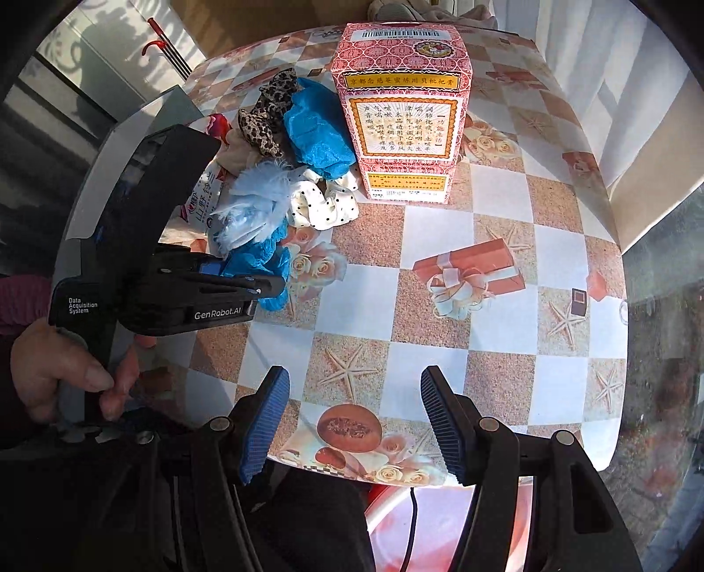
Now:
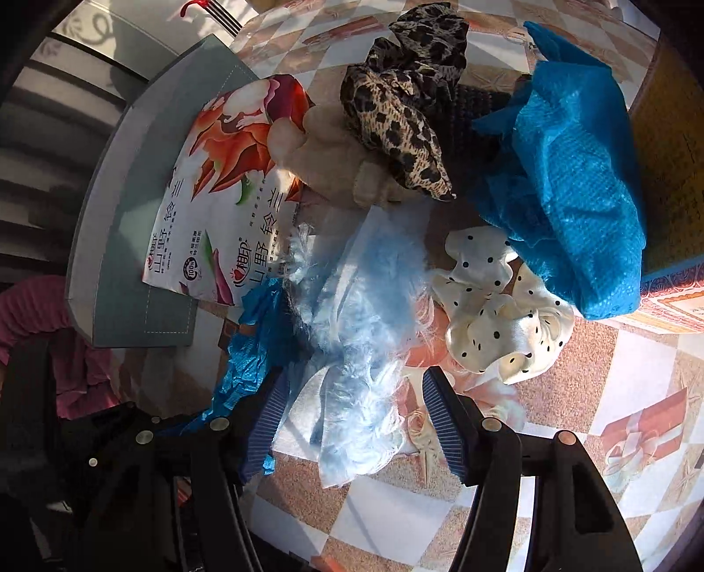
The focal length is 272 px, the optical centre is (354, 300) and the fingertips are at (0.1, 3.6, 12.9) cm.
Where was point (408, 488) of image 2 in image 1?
[283, 324]
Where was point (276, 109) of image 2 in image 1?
[213, 132]
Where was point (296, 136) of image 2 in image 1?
[223, 146]
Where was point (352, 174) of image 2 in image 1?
[245, 158]
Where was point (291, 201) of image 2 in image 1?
[219, 179]
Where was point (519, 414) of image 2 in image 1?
[342, 259]
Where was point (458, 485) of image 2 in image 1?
[314, 314]
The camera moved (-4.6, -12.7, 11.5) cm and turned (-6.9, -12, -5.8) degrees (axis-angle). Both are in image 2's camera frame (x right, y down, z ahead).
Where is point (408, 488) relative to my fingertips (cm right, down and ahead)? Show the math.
In image 1: (283, 324)
Lens distortion: too large to triangulate
Estimated depth ~ 13.4 cm
Right of the camera ~ 3.2 cm
Down from the camera ~ 11.4 cm
From the fingertips = (right, down, depth) - fingertips = (3.2, 11.4, 13.4) - (0.1, 3.6, 12.9) = (3.1, 7.8, 0.5) cm
Between the fingers? no
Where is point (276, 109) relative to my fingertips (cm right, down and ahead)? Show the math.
In image 1: (213, 132)
Lens distortion: too large to triangulate
Estimated depth ~ 12.9 cm
Right of the camera ~ -4.7 cm
Down from the camera ~ -11.5 cm
From the fingertips = (right, down, depth) - fingertips = (-4.7, -11.5, 12.9) - (0.1, 3.6, 12.9) = (-4.8, -15.1, 0.0) cm
Between the fingers? no
